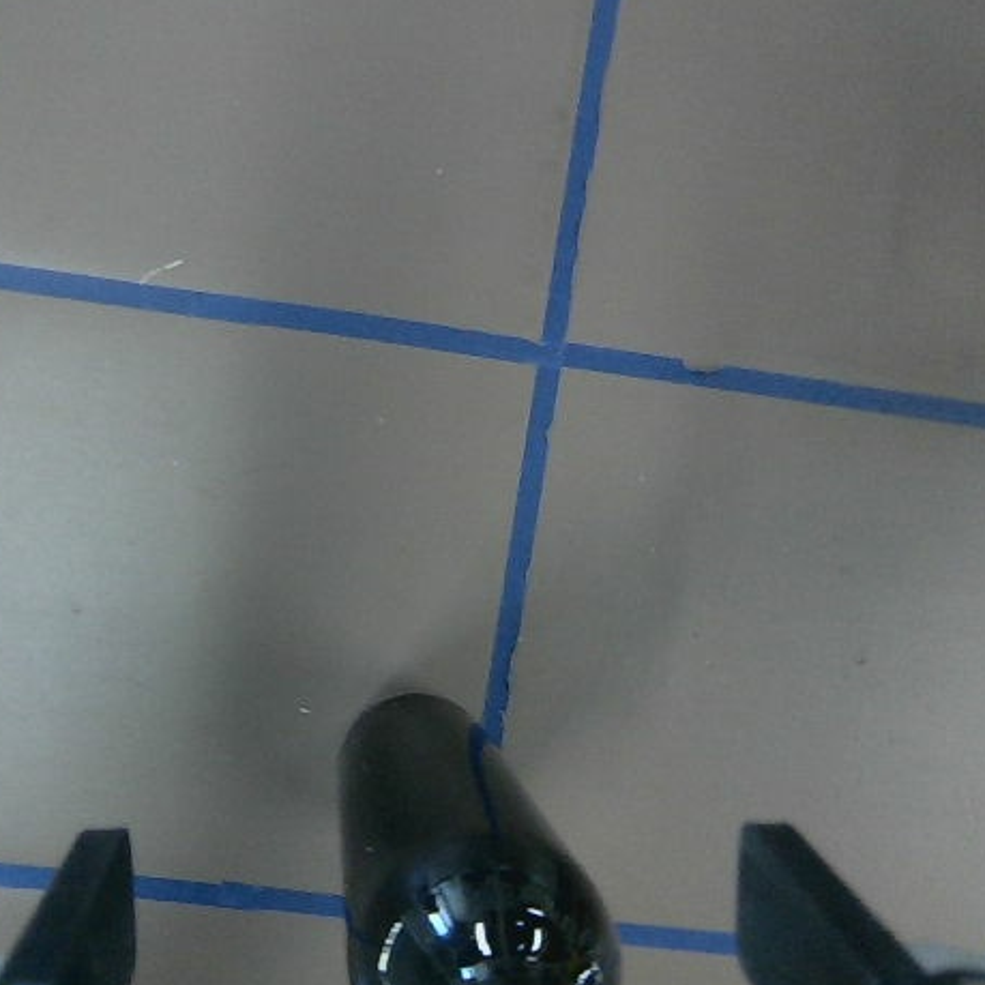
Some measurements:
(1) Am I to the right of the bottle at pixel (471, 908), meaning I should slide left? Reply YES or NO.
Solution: NO
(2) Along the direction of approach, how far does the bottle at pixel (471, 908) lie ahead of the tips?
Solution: Roughly 2.7 in.
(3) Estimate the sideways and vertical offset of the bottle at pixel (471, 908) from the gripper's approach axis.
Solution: Right by 0.6 in, down by 1.9 in.
